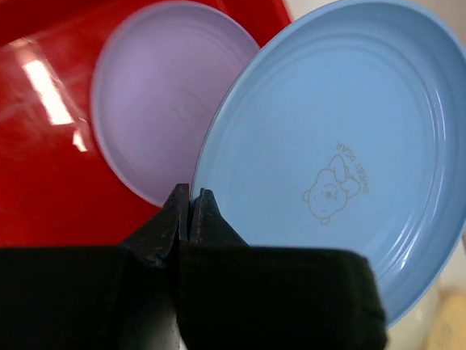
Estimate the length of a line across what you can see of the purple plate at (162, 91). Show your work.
Real size ≈ 17.9 cm
Edges: (116, 175), (202, 4)
Size in the image = √((202 - 116)² + (175 - 4)²) = 191 px
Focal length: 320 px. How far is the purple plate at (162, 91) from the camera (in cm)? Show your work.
Distance = focal length · real size / size in the image = 320 · 17.9 / 191 = 30.0 cm
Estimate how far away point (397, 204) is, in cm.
20.9
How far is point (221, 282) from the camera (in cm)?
3.2
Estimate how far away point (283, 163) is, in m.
0.165
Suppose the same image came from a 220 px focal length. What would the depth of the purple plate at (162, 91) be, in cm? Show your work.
Distance = focal length · real size / size in the image = 220 · 17.9 / 191 = 20.6 cm
